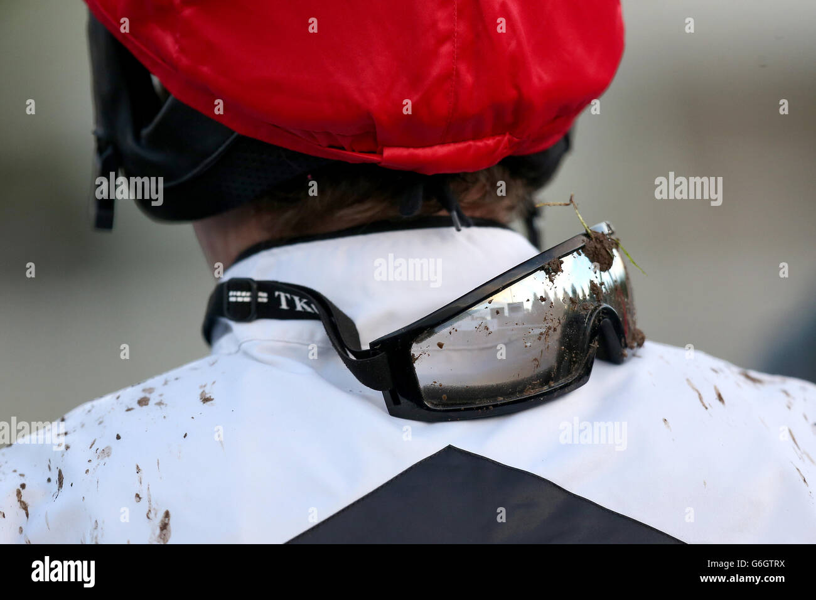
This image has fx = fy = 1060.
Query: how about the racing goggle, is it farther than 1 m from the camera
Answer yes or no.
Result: no
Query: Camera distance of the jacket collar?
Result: 0.472 m
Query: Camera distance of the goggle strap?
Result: 0.479 m
